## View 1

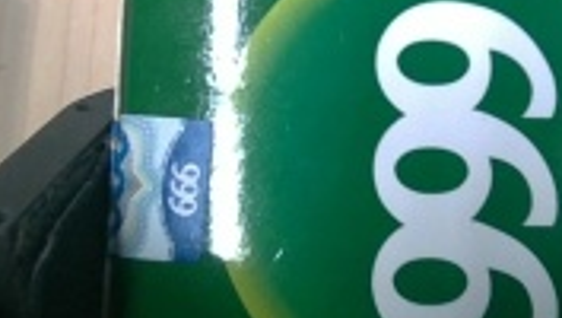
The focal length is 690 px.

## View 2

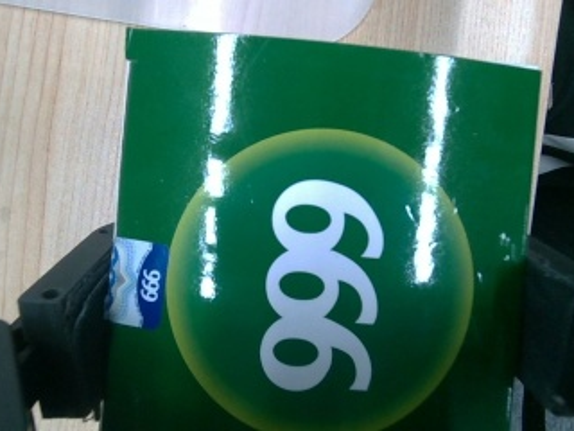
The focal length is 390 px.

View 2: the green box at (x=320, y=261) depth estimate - 7.2 cm
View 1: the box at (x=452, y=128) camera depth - 7.5 cm
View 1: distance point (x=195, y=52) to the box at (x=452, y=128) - 3.0 cm
